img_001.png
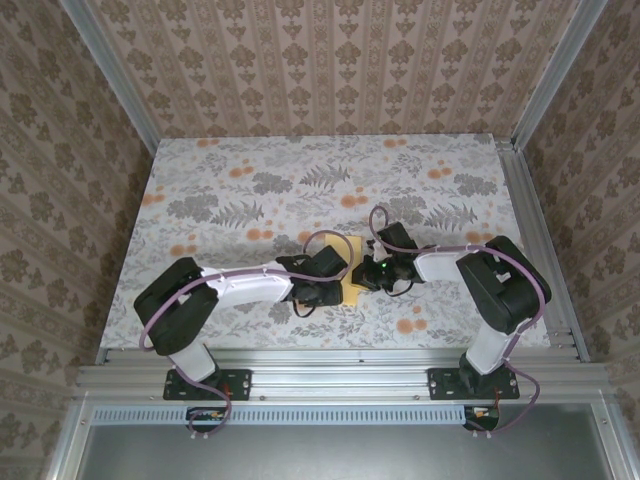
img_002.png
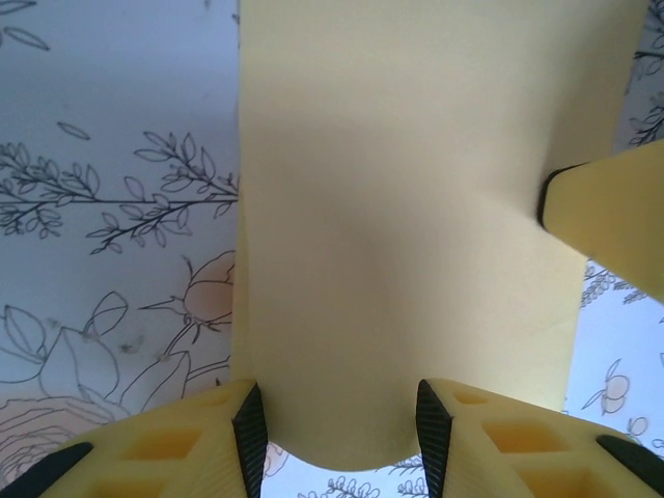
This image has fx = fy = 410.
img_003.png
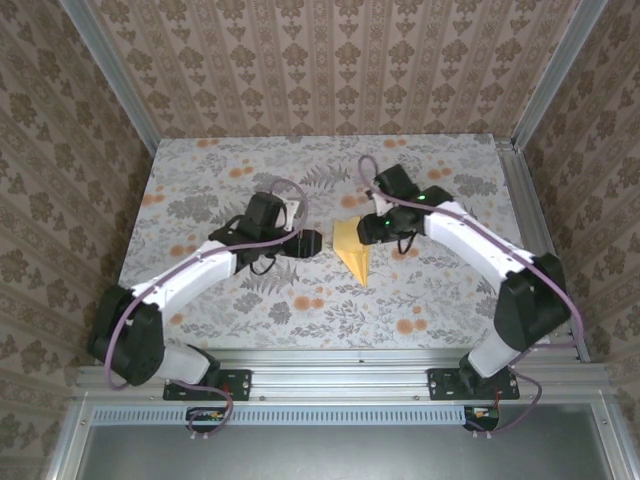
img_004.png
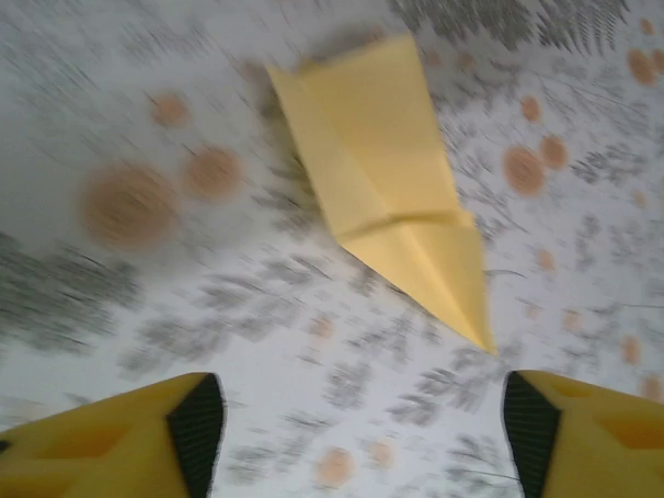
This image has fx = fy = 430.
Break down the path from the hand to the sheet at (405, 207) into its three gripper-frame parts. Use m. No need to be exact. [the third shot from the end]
0.01 metres right, 0.04 metres up and 0.02 metres forward, relative to the hand.
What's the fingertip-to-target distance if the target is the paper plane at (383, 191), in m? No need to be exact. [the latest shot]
Something like 0.17 metres.
